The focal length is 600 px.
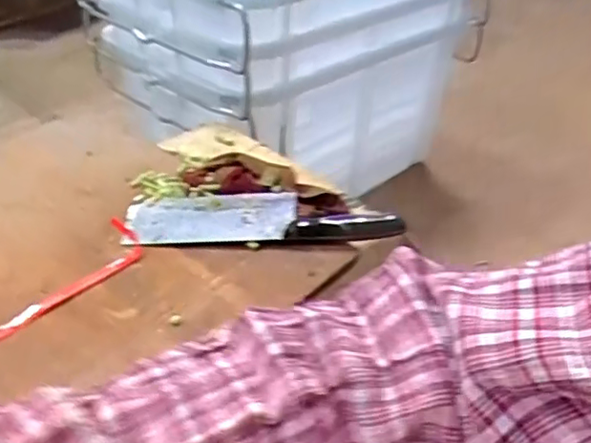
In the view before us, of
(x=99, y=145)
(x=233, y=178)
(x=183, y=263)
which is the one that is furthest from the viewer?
(x=99, y=145)

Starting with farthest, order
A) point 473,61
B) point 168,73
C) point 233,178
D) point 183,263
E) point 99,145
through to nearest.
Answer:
point 473,61 > point 168,73 > point 99,145 > point 233,178 > point 183,263

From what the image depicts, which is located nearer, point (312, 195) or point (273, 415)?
point (273, 415)

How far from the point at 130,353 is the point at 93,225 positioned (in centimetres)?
18.1

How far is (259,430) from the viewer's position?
203 millimetres

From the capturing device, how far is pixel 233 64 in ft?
2.87

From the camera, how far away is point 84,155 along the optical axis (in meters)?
0.73

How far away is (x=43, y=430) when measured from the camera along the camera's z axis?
0.17 m

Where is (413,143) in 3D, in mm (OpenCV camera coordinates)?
(305, -201, 1569)

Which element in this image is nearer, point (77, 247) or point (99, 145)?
point (77, 247)

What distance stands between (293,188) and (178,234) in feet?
0.47

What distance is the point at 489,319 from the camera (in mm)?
199

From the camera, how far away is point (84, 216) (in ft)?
2.11

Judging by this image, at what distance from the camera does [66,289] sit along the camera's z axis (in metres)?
0.56

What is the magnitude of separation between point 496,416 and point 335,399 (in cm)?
5.5

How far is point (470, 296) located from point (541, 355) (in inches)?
1.49

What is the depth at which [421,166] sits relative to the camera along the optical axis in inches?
59.25

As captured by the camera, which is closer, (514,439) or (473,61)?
(514,439)

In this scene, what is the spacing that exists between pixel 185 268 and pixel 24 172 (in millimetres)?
266

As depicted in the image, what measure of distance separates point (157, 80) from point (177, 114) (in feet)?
0.22

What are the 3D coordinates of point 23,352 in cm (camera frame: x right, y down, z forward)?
(-22.2, 10.7, 47.7)

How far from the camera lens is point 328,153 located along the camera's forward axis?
50.38 inches

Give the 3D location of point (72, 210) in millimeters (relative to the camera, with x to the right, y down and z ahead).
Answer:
(-250, -12, 656)
